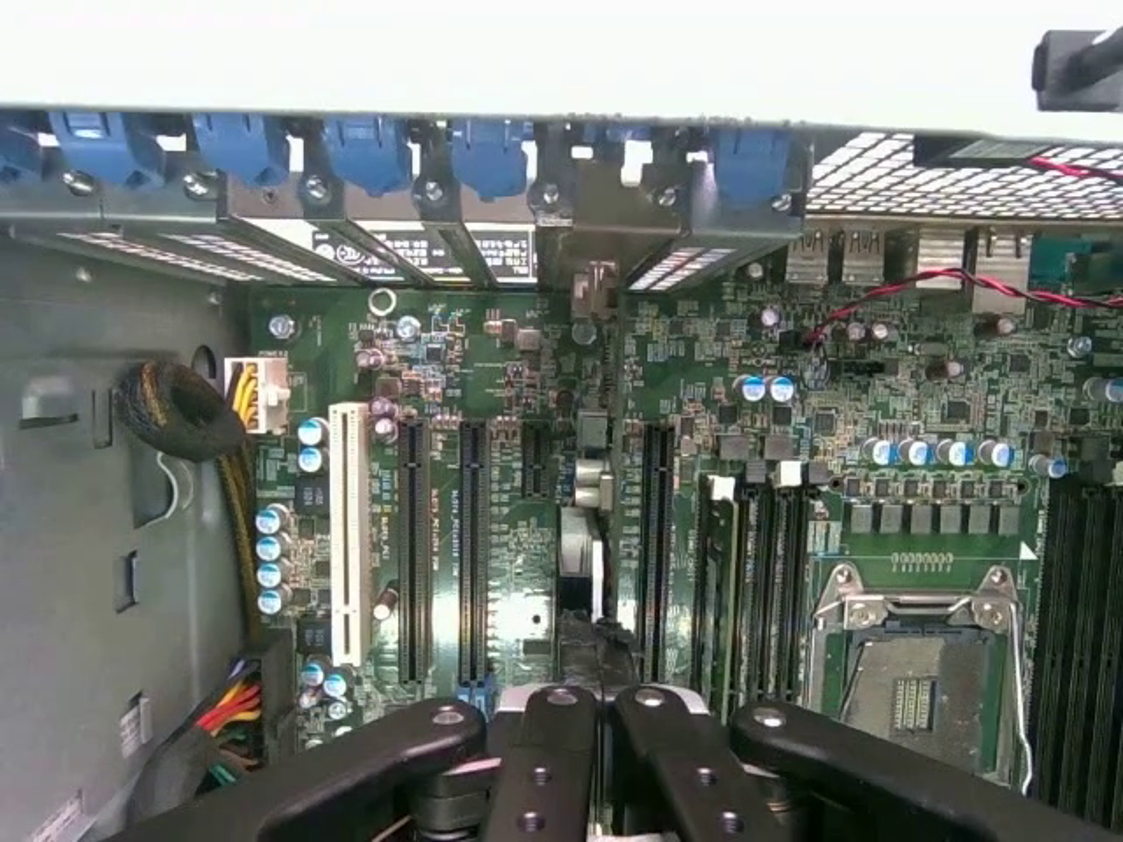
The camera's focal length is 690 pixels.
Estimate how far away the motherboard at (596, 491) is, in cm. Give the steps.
Actual span ≈ 27.3 cm
Opposite edges: (257, 473), (1044, 517)
Span in the image = √((1044 - 257)² + (517 - 473)²) = 788 px
Distance from the camera = focal length · actual span / span in the image = 690 · 27.3 / 788 = 23.9 cm
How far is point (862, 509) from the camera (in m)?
0.23
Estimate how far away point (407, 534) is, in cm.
23.3
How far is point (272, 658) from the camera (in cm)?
22.1
